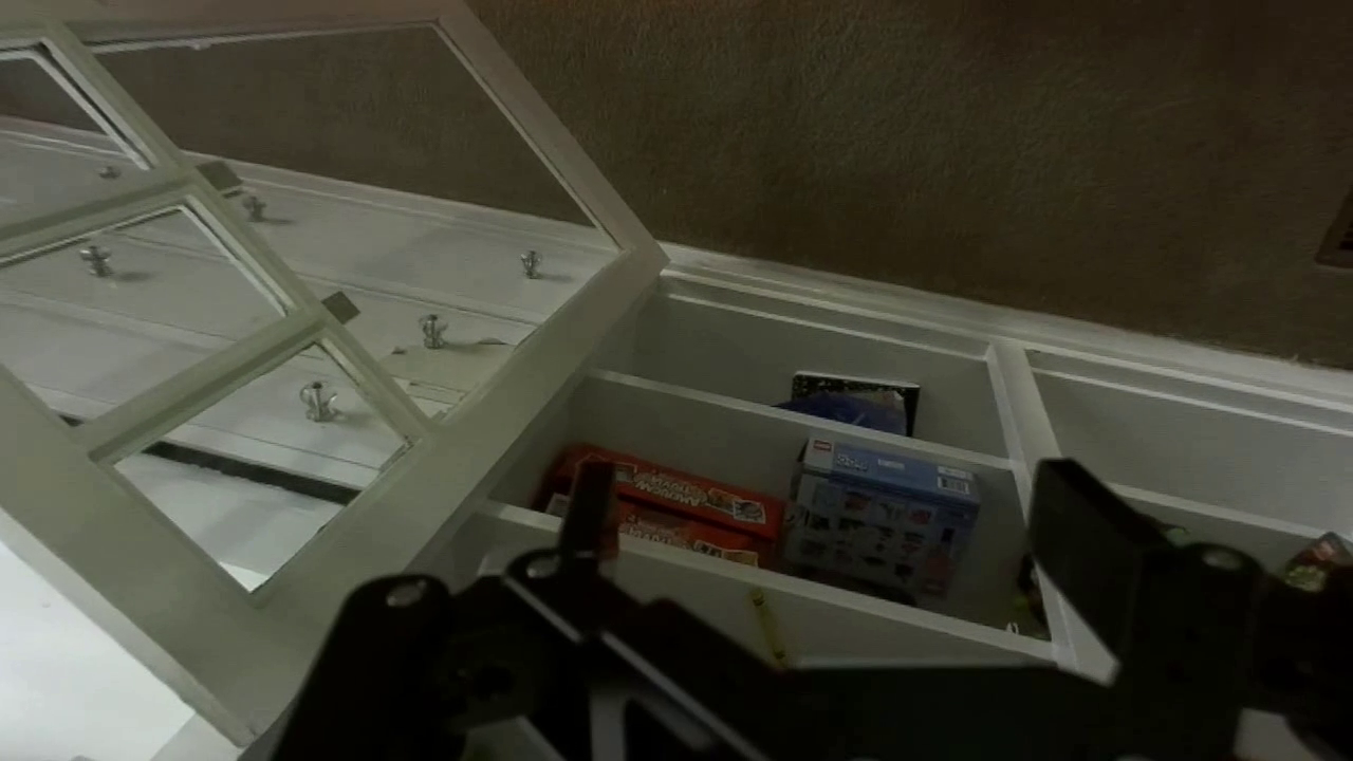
| the blue box near x=881, y=521 measured width | 8 inches |
| range to the blue box near x=881, y=521 | 34 inches |
